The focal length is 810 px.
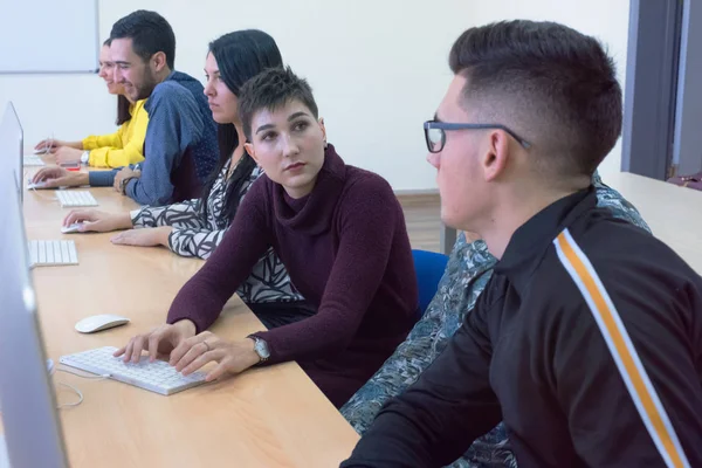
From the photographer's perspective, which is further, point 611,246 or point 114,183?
point 114,183

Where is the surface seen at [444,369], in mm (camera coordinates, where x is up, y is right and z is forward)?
(-186, 128, 1114)

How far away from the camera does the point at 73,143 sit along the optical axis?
4.18 meters

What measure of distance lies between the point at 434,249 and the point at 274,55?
2538mm

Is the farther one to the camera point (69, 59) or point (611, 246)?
point (69, 59)

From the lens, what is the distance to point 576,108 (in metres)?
0.92

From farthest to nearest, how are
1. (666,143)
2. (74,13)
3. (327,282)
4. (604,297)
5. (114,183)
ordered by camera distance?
(74,13) > (666,143) > (114,183) > (327,282) > (604,297)

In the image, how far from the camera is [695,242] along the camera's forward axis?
2.05 meters

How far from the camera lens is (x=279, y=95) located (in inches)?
70.6

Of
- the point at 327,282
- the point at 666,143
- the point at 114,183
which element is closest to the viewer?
the point at 327,282

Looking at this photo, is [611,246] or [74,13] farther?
[74,13]

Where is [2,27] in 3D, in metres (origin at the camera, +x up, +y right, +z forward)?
(1.30, -2.19, 5.09)

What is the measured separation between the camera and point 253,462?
1.06 metres

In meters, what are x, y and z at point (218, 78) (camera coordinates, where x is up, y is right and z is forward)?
(0.44, -0.38, 2.30)

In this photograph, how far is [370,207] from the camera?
1664mm

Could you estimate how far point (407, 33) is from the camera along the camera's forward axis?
598 cm

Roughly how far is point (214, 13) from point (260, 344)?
14.9ft

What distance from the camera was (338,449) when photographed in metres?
1.09

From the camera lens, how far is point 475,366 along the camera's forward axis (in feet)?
3.53

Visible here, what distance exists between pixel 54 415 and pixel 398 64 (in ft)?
18.8

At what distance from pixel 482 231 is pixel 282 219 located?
860mm

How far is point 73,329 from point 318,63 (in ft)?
14.7

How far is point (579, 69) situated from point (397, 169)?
205 inches
